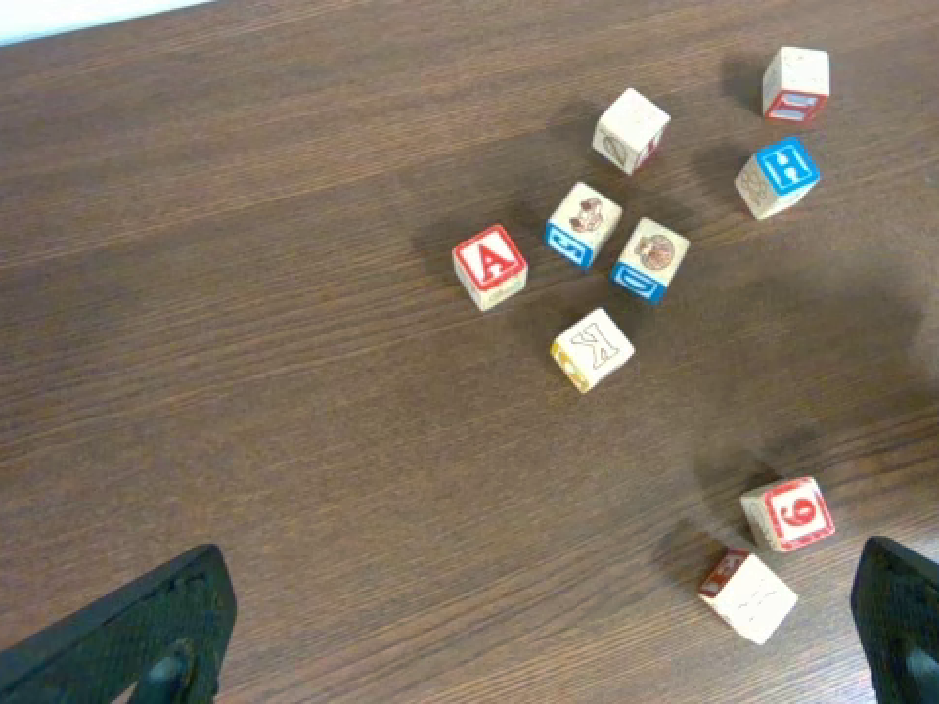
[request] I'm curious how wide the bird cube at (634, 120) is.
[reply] ~36 millimetres.
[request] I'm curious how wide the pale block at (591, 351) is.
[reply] ~36 millimetres.
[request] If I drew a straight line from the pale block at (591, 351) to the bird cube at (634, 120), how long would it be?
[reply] ~143 millimetres.
